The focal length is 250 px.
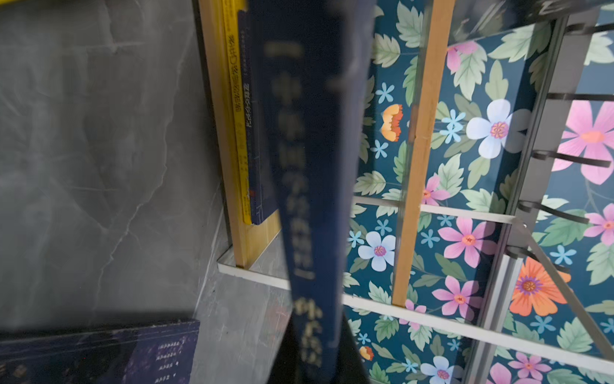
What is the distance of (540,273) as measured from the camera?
43.5cm

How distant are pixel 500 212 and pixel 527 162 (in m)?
0.098

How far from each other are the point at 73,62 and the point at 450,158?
483mm

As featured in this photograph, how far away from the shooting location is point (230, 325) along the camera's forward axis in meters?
0.351

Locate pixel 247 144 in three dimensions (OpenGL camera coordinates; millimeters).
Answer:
(-54, 42, -230)

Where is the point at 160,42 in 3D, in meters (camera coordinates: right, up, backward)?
(-0.114, 0.110, -0.192)

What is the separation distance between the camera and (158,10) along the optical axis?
0.611 feet

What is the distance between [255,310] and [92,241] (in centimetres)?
29.0

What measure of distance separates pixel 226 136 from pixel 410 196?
0.540ft

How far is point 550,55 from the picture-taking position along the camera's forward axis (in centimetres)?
32.8

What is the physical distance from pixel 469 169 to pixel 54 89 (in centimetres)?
51.1

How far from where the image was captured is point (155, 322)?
0.224 metres

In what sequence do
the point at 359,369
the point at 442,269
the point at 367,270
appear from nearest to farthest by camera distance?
the point at 359,369
the point at 442,269
the point at 367,270

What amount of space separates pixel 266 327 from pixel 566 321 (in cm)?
53.5

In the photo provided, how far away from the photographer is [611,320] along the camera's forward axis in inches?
16.42

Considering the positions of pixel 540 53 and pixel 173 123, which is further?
pixel 540 53

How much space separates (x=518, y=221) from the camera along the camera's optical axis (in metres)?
0.371

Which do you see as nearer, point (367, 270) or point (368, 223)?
point (368, 223)

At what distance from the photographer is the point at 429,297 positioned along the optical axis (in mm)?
528

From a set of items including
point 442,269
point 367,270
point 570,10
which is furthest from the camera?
point 367,270

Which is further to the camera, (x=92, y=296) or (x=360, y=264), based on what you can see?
(x=360, y=264)

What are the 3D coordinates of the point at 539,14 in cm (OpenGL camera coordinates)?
(20.6, 14.7, -20.5)

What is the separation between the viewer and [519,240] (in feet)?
1.301
